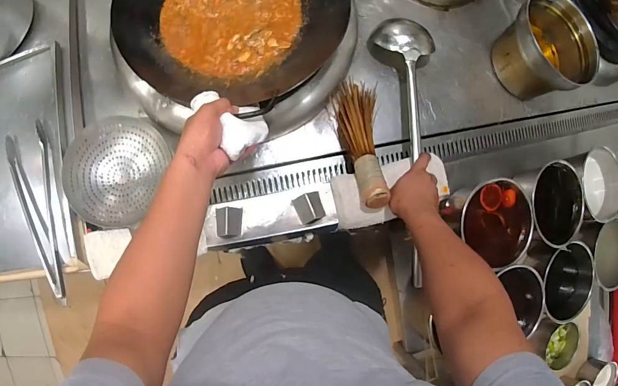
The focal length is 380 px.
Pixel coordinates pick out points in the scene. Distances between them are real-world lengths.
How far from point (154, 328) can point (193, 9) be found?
61.0 centimetres

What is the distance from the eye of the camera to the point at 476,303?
42.5 cm

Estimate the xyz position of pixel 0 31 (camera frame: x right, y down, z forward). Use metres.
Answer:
(-0.706, -0.380, 0.617)

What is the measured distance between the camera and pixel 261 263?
4.763 ft

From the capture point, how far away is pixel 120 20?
1.978 ft

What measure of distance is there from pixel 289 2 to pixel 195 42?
205 mm

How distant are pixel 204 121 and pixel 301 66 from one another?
25.9 centimetres

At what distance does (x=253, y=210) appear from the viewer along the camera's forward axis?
0.742m

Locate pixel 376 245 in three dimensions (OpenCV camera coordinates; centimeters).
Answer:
(29.1, 22.3, 161.6)

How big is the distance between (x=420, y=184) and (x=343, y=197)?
0.153 metres

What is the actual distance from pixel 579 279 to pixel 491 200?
1.222 feet

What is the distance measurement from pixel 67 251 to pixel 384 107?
776mm

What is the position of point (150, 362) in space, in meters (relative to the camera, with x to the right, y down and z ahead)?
(-0.160, 0.183, 0.352)

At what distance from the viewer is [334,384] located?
32.0 cm

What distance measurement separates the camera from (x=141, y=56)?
618mm

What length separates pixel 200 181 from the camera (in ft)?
1.648

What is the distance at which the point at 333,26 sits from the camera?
0.670m

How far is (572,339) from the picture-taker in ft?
2.444
